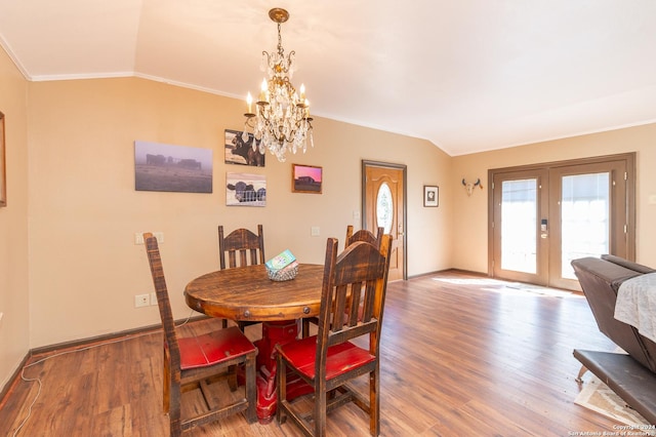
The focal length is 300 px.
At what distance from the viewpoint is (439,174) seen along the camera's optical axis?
595 centimetres

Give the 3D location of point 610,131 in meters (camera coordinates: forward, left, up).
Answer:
(4.32, -4.00, 1.23)

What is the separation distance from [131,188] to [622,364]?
412 cm

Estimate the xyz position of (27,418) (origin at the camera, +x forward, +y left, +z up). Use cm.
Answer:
(181, 179, -118)

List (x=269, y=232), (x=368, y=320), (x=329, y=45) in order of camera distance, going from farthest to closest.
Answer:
(x=269, y=232), (x=329, y=45), (x=368, y=320)

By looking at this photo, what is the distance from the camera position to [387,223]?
16.8ft

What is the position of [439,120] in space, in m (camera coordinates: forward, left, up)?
(4.62, -1.69, 1.48)

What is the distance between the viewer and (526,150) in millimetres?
5148

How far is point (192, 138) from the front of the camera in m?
3.29

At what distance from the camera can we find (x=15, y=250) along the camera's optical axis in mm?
2307

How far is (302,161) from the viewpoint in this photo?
410cm

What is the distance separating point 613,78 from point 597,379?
2.90 meters

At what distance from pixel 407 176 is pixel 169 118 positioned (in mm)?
3778

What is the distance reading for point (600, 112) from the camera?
3938 mm

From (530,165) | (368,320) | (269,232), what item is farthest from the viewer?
(530,165)

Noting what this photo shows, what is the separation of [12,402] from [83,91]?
97.4 inches

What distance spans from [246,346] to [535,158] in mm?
5373

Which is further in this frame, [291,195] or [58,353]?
[291,195]

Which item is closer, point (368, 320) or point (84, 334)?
point (368, 320)

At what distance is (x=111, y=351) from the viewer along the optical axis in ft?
8.78

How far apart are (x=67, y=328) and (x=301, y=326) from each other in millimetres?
2109

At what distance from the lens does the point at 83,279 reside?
9.16 ft

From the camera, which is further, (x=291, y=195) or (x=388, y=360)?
(x=291, y=195)
